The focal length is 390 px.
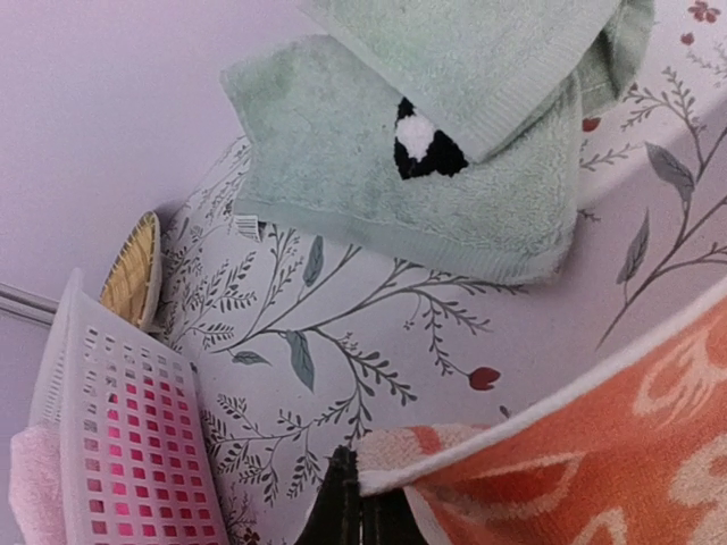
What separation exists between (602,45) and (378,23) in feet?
0.34

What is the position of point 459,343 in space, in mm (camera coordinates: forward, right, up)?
(144, 38, -29)

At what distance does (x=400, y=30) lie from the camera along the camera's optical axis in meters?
0.16

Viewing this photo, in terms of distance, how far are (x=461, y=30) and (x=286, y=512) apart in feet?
0.81

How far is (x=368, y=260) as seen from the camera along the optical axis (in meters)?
0.19

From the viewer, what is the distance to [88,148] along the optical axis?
30.1 cm

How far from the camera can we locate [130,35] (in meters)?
0.24

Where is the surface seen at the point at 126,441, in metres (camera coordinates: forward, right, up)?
(0.163, -0.122, -0.091)

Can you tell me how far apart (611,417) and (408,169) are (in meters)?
0.13

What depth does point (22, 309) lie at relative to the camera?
0.39 meters

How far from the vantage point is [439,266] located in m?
0.16

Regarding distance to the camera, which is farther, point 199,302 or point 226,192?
point 226,192

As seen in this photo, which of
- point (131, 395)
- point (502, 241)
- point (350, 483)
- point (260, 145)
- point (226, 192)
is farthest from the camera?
point (226, 192)

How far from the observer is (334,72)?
21.9 cm

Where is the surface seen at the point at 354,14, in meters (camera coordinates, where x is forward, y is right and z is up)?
(0.166, -0.002, 0.127)

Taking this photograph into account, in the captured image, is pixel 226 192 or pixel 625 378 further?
pixel 226 192

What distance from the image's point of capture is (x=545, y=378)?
0.12 metres

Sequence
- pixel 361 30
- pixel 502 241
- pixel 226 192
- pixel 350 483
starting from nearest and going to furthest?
pixel 350 483 → pixel 502 241 → pixel 361 30 → pixel 226 192

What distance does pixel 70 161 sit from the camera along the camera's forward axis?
0.994ft

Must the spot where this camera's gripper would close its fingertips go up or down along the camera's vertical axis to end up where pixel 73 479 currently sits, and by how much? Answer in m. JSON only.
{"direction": "down", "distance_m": 0.038}

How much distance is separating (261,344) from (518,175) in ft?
0.55

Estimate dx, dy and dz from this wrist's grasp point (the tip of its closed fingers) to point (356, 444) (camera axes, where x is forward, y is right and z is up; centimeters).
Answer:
(6.5, -0.2, -2.6)

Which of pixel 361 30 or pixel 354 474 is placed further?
pixel 361 30

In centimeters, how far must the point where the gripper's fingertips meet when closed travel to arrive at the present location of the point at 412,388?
6.1

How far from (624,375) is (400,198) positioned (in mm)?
124

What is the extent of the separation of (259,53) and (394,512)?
0.27 m

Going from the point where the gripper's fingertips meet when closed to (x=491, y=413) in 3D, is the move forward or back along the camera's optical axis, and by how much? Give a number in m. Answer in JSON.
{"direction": "forward", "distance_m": 0.033}
